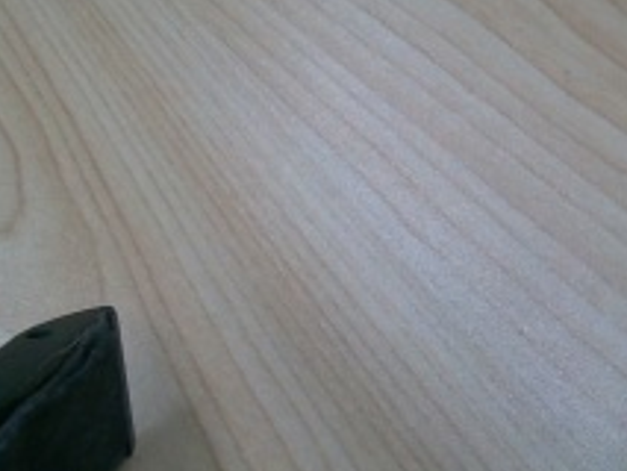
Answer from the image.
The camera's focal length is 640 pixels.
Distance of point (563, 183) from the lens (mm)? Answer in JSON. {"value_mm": 114}
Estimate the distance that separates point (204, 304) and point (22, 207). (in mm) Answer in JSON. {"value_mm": 40}
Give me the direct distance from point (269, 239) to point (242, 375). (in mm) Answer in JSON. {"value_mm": 25}
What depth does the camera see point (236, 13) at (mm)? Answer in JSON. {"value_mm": 143}
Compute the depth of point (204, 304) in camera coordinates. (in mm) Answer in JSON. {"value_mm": 107}
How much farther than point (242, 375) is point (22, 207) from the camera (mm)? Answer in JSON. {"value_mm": 21}
